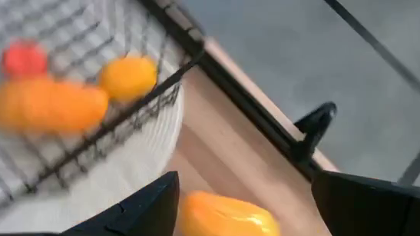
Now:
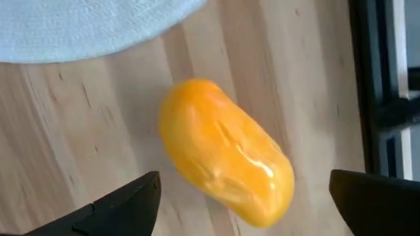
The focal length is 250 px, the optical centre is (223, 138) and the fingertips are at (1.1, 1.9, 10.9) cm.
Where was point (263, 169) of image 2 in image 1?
[253, 221]
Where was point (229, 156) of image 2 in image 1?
[229, 224]
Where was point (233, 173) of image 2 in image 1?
[237, 233]
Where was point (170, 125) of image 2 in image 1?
[189, 225]
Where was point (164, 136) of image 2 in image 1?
[188, 234]
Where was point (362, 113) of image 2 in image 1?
[288, 160]
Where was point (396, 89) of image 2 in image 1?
[293, 139]
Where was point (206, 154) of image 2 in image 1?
[216, 229]
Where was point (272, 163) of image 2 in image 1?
[255, 214]
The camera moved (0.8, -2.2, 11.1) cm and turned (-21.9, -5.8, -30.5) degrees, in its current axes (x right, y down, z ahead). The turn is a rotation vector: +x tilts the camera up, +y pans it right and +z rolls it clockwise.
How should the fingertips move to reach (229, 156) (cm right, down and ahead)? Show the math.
Same point in image 1: (229, 224)
Lens distortion: small
With the camera's turn undone = (229, 224) rotated by (21.9, 5.8, 30.5) degrees = (235, 128)
Disparity in y = 128 − 156 = -28 px
Pixels from centre = 128 − 138 = -10 px
Depth = (focal length × move down − pixels from centre × move ahead) ÷ disparity = (250 × (-2.2) − (-10) × 11.1) ÷ (-28) = (-550 − (-111)) ÷ (-28) = -439 ÷ (-28) = 15.7 cm
Right of the camera = (x − centre x) × depth ÷ focal length = (229 − 223) × 15.7 ÷ 250 = 0.4 cm
Down from the camera = (y − centre y) × depth ÷ focal length = (156 − 138) × 15.7 ÷ 250 = 1.1 cm
Offset = (right, down, depth) − fingertips = (0.4, 1.1, 15.7) − (1.1, 1.9, 10.9) = (-0.7, -0.8, 4.8) cm
Between the fingers? no
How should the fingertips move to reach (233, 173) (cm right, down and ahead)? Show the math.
Same point in image 1: (237, 233)
Lens distortion: small
With the camera's turn undone = (237, 233) rotated by (21.9, 5.8, 30.5) degrees = (237, 138)
Disparity in y = 138 − 173 = -35 px
Pixels from centre = 138 − 138 = 0 px
Depth = (focal length × move down − pixels from centre × move ahead) ÷ disparity = (250 × (-2.2) − 0 × 11.1) ÷ (-35) = (-550 − 0) ÷ (-35) = -550 ÷ (-35) = 15.7 cm
Right of the camera = (x − centre x) × depth ÷ focal length = (233 − 223) × 15.7 ÷ 250 = 0.6 cm
Down from the camera = (y − centre y) × depth ÷ focal length = (173 − 138) × 15.7 ÷ 250 = 2.2 cm
Offset = (right, down, depth) − fingertips = (0.6, 2.2, 15.7) − (1.1, 1.9, 10.9) = (-0.5, 0.3, 4.8) cm
Between the fingers? no
